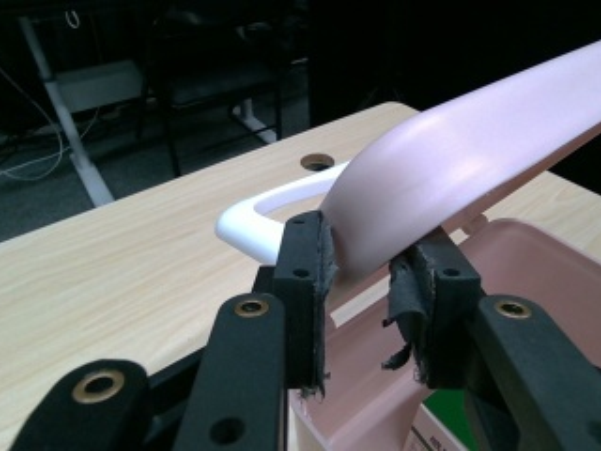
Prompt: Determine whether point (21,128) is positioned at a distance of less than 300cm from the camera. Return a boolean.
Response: True

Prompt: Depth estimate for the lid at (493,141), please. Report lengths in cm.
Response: 8.7cm.

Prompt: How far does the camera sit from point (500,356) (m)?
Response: 0.059m.

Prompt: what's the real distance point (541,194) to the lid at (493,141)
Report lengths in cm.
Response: 51.7cm.

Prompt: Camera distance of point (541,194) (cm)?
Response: 52.1cm.

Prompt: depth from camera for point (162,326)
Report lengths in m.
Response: 0.383m.

